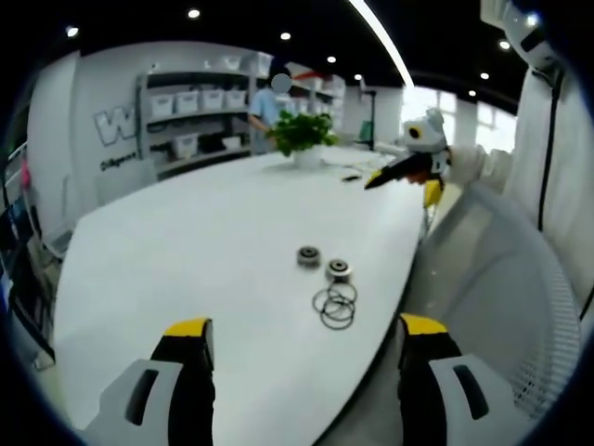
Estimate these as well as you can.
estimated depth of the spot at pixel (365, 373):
6.6 inches
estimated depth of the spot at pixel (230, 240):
15.5 inches
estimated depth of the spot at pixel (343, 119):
183.9 inches
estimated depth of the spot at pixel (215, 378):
6.0 inches
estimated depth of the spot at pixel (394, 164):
13.2 inches
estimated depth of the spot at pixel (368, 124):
74.7 inches
